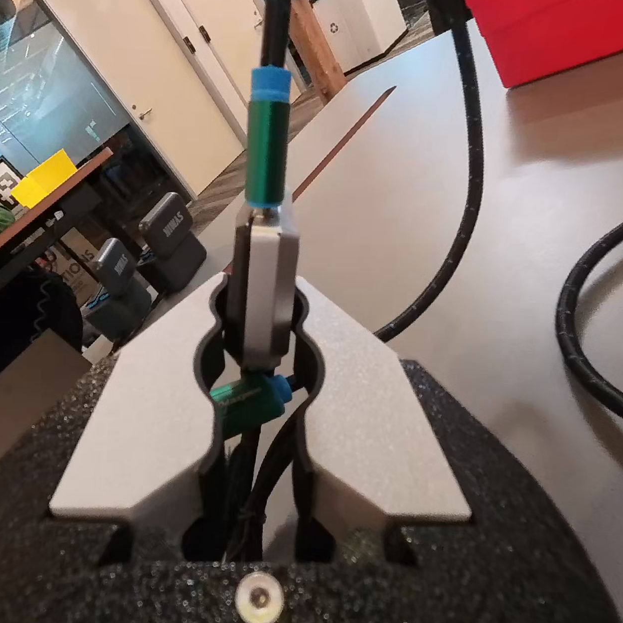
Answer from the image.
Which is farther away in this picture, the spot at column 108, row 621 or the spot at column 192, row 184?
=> the spot at column 192, row 184
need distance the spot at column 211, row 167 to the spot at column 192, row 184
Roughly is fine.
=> 32 centimetres
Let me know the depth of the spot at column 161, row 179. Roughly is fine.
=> 392 centimetres
